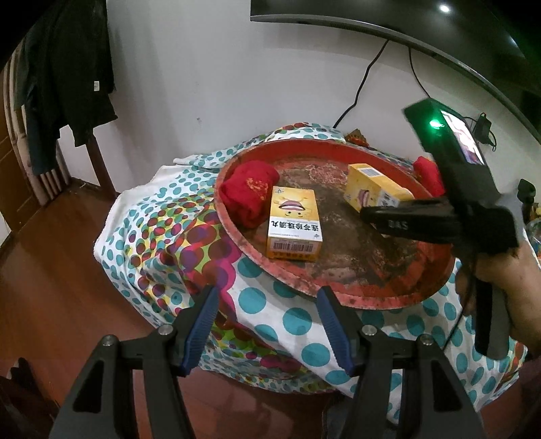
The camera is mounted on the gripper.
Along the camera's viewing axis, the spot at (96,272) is 86 cm out.
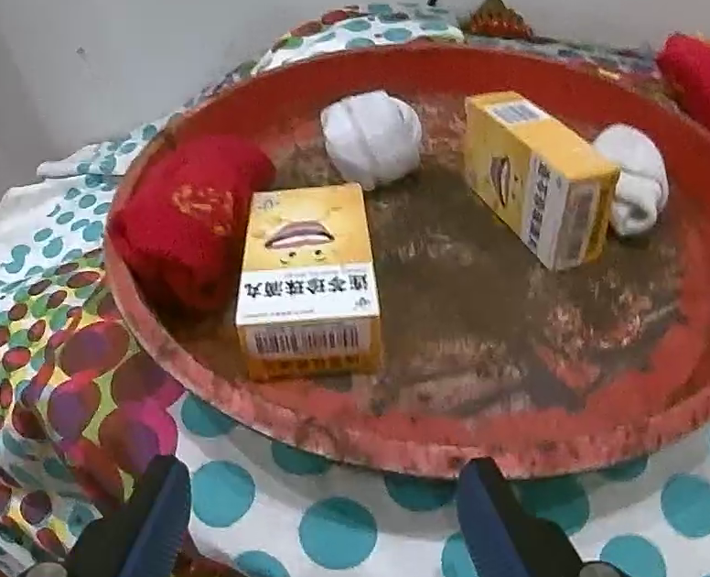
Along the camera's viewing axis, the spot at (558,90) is 35 cm out.
